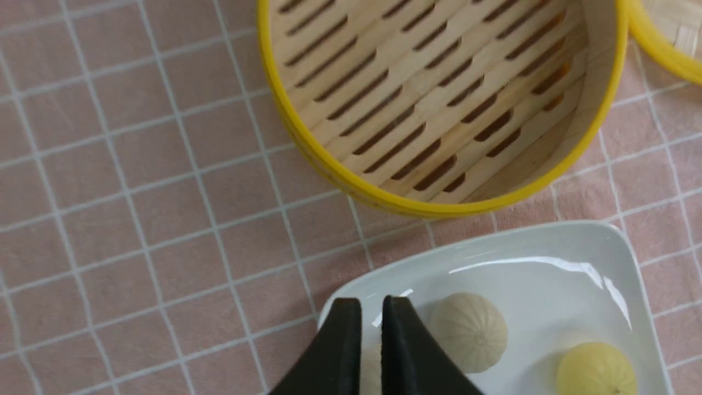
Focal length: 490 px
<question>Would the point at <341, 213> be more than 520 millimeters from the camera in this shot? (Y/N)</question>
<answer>N</answer>
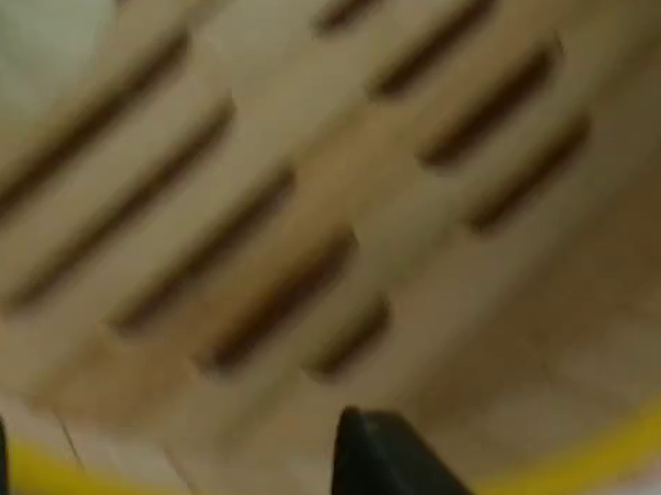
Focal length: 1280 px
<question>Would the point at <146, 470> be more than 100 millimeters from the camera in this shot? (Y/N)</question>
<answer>Y</answer>
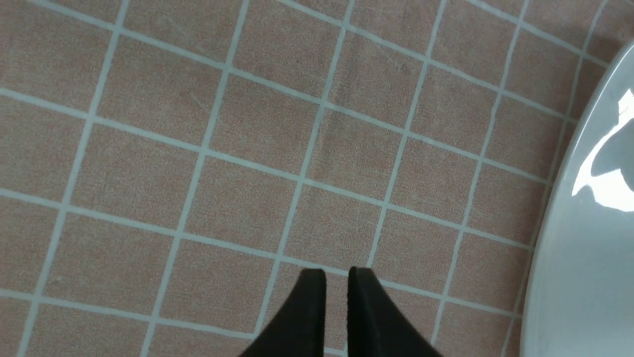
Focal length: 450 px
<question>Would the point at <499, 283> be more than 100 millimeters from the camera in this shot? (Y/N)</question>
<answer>Y</answer>
